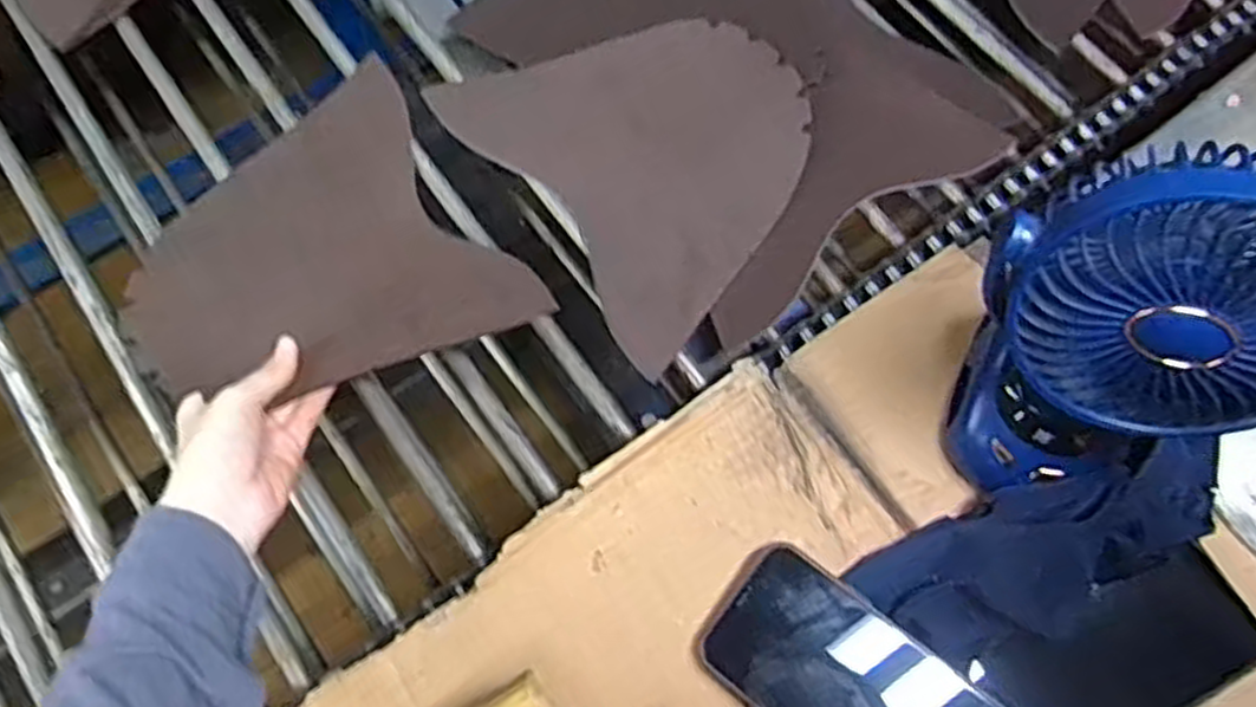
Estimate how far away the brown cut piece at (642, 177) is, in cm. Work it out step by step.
Endpoints: (428, 88), (659, 378)
Physical size ≈ 25.8 cm
Size in the image = √((659 - 428)² + (378 - 88)²) = 371 px
Focal length ≈ 900 px
Distance from the camera = focal length · physical size / size in the image = 900 · 25.8 / 371 = 62.6 cm
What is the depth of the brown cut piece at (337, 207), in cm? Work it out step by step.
Endpoints: (124, 329), (410, 121)
Physical size ≈ 22.4 cm
Size in the image = √((410 - 124)² + (329 - 121)²) = 354 px
Distance from the camera = focal length · physical size / size in the image = 900 · 22.4 / 354 = 56.9 cm
